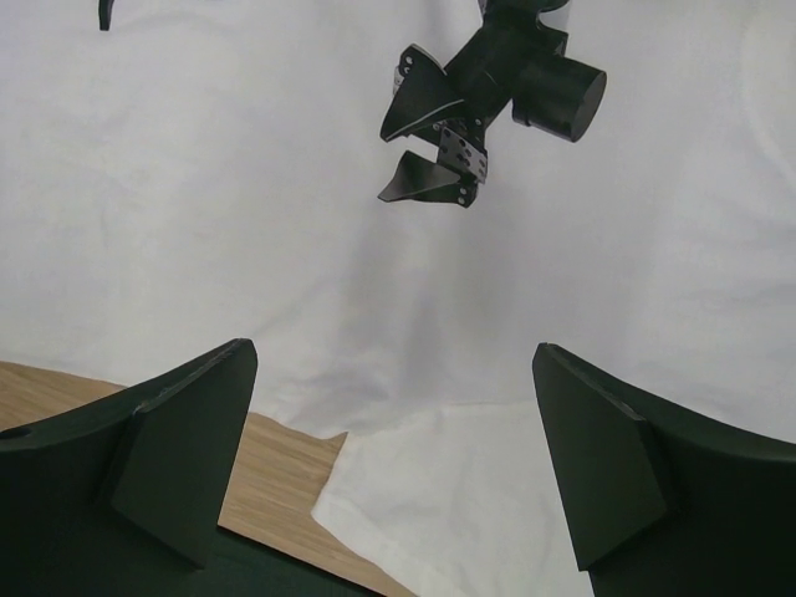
| gripper advance to level with the white t-shirt at [249, 187] | 5.6 in. |
| the black clamp at [479, 100] camera distance | 9.5 in. |
| L/R of the black clamp at [479, 100] w.r.t. gripper | Right. |
